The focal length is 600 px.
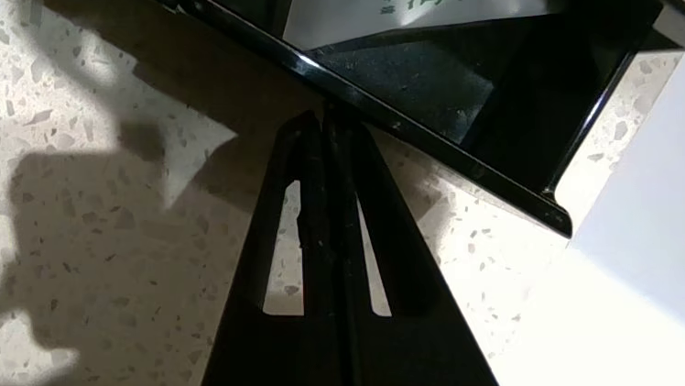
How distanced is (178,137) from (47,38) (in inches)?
1.67

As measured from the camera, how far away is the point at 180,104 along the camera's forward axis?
0.512ft

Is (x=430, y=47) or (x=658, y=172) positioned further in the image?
(x=658, y=172)

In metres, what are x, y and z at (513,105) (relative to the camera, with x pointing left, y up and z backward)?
(-0.041, 0.022, -0.152)

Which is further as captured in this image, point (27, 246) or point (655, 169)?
point (655, 169)

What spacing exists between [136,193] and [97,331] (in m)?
0.040

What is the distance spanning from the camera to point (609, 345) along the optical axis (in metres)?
0.361

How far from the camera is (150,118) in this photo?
0.155 m

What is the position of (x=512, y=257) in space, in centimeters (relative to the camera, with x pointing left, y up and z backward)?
(-5.0, -1.9, -18.6)

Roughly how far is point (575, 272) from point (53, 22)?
0.296 metres

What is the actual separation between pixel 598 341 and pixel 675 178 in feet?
0.331

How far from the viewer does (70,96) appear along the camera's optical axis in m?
0.149

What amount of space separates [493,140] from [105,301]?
0.366ft

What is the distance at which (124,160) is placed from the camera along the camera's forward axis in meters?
0.155

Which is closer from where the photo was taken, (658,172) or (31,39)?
(31,39)

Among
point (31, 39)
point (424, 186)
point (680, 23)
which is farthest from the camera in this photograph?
point (424, 186)

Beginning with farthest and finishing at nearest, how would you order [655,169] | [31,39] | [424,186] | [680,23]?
[655,169]
[424,186]
[31,39]
[680,23]

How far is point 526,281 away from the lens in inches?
7.43

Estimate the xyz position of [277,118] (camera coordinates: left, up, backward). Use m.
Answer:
(0.018, 0.021, -0.163)

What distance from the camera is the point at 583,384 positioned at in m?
0.361

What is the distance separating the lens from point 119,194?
156 mm

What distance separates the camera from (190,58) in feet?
0.507

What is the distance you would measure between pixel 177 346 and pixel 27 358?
0.041 meters
